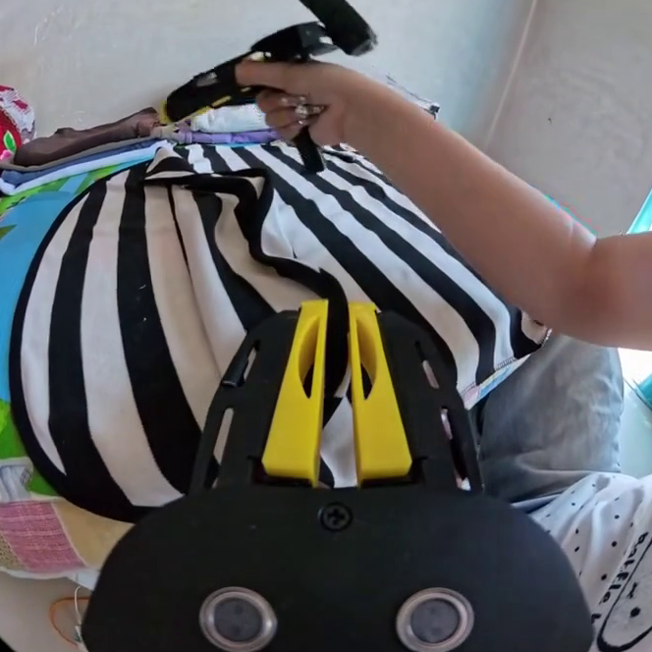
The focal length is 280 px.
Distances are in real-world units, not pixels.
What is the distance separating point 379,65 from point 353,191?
1209 mm

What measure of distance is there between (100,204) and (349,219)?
430 mm

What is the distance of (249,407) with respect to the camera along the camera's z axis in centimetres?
7.8

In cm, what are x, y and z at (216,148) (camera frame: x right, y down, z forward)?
(-30.2, -46.4, 61.1)

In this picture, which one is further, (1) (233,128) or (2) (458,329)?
(1) (233,128)

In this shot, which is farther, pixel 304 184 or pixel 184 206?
pixel 304 184

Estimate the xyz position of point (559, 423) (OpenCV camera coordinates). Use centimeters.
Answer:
(46.7, 21.4, 42.2)

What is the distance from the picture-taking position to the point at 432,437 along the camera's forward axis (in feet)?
0.22

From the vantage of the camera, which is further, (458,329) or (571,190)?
(571,190)

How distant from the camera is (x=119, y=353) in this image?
207 millimetres

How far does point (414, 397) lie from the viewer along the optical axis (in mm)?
78

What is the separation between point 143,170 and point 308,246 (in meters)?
0.44

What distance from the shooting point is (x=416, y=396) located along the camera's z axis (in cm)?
7.9

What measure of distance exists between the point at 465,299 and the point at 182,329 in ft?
1.06

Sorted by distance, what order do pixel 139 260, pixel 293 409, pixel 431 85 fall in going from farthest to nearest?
pixel 431 85, pixel 139 260, pixel 293 409

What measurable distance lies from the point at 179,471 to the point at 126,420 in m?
0.06

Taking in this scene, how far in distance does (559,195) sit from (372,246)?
7.466 feet

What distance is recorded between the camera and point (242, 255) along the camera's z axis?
0.31 m

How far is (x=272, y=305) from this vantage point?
0.877ft

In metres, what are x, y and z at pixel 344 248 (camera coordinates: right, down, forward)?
(0.024, -0.102, 0.354)

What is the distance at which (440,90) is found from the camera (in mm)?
1261

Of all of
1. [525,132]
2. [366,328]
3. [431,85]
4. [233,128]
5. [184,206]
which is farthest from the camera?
[525,132]

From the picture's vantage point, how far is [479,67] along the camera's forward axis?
1.19 meters
